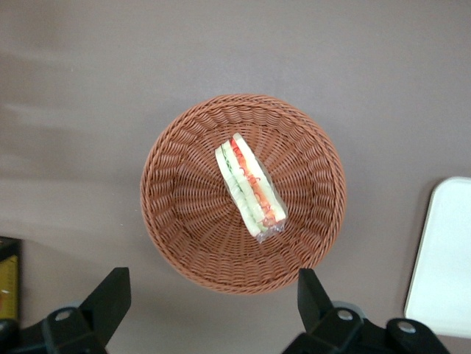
Prompt: Estimate how far the basket at <195, 225> sits to the left or right of the gripper tips.
(1) left: 54 millimeters (2) right: 54 millimeters
Response: 1

Prompt: Looking down the gripper's axis, how far ahead of the tips is the basket at <195, 225>?
(1) 50 millimeters (2) 162 millimeters (3) 290 millimeters (4) 90 millimeters
Response: 3

